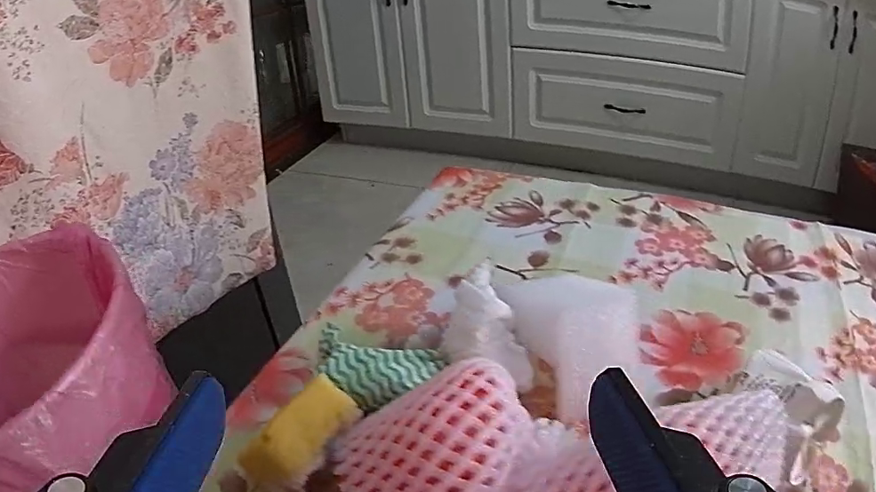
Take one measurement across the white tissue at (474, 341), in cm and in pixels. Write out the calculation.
True size ≈ 3.8 cm
Edges: (446, 356), (510, 324)
Apparent size = √((510 - 446)² + (356 - 324)²) = 72 px
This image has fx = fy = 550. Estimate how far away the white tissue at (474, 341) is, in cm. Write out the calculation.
Distance from the camera = focal length · true size / apparent size = 550 · 3.8 / 72 = 29.0 cm
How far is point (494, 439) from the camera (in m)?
0.208
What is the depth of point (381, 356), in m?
0.293
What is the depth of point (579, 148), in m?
1.708
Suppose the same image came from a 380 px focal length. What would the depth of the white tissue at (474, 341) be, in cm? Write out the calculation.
Distance from the camera = focal length · true size / apparent size = 380 · 3.8 / 72 = 20.1 cm
